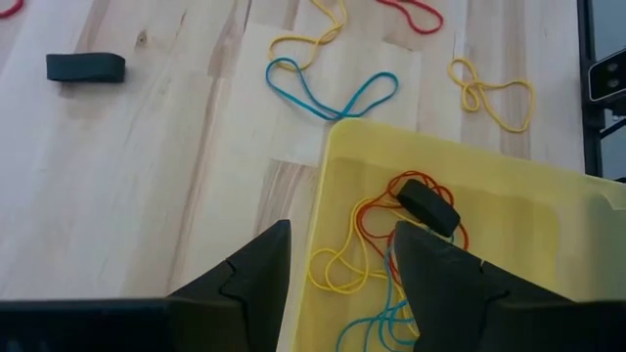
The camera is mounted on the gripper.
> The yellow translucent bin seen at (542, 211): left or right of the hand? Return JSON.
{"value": "right"}
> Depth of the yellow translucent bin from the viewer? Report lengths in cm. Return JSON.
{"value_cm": 30.6}
